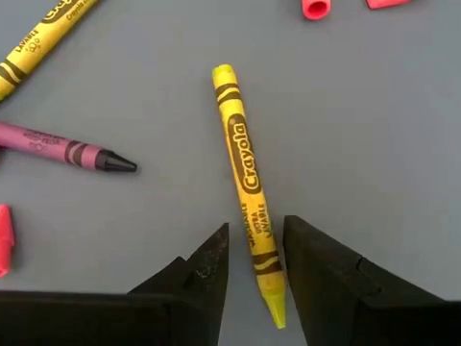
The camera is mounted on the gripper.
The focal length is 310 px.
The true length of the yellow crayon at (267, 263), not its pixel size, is 9.2 centimeters.
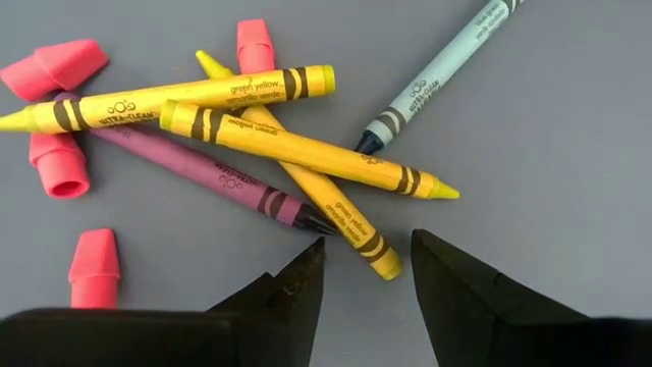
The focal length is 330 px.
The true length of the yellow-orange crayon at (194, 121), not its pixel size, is 9.1 centimeters.
